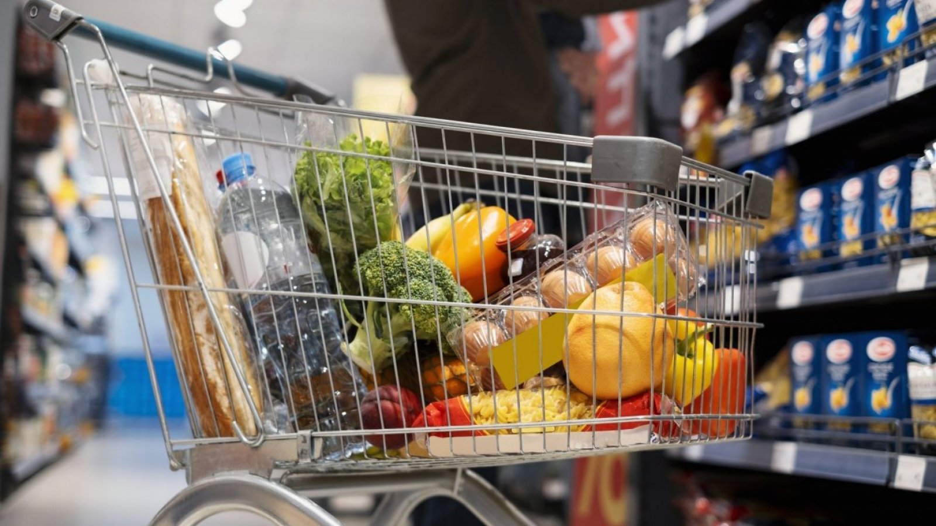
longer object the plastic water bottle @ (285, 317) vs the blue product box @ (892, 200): plastic water bottle
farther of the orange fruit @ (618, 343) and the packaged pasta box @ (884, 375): packaged pasta box
